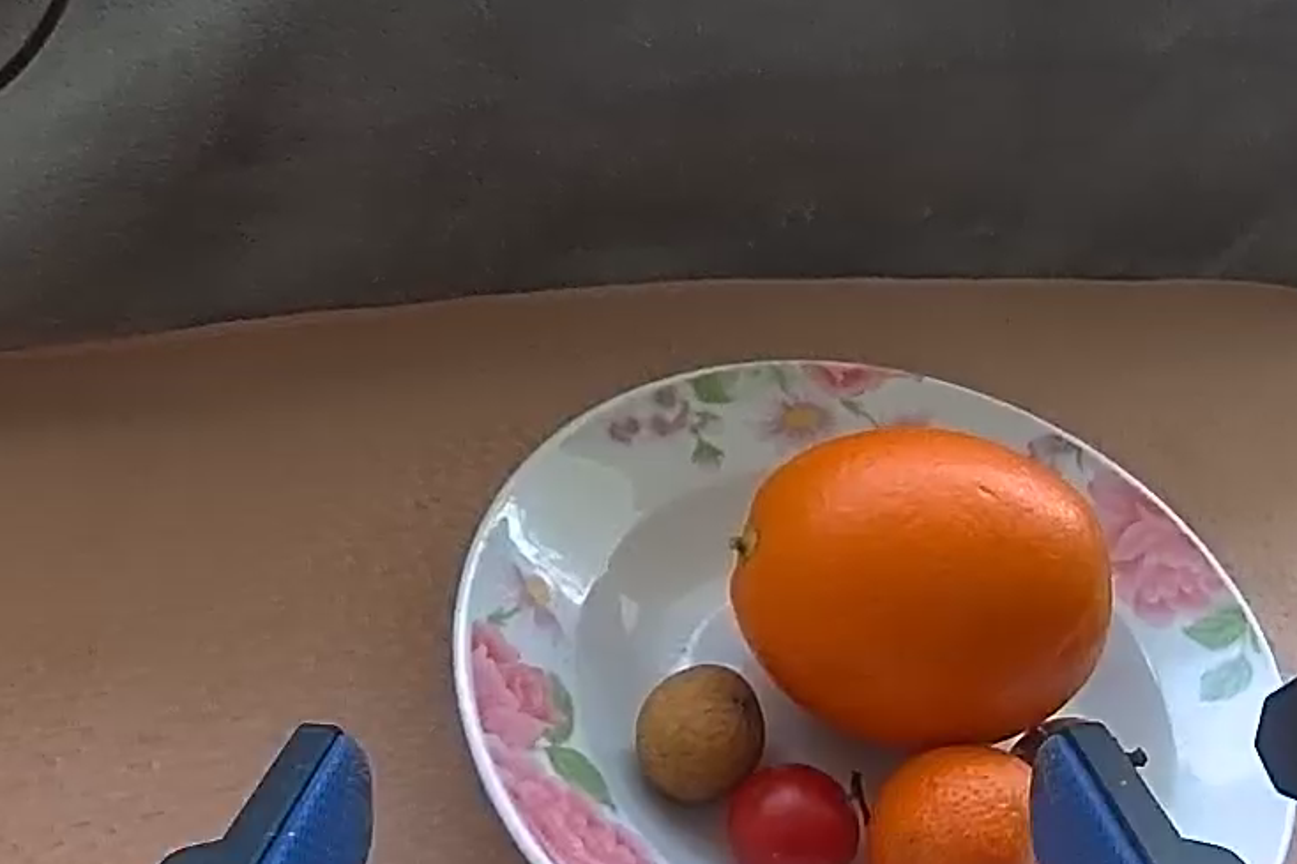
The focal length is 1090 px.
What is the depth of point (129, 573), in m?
0.223
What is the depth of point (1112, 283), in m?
0.378
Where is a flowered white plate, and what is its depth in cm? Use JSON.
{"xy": [599, 564], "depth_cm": 23.1}
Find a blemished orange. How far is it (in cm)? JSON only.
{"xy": [923, 589], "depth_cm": 18.7}
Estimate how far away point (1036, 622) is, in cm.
18.9
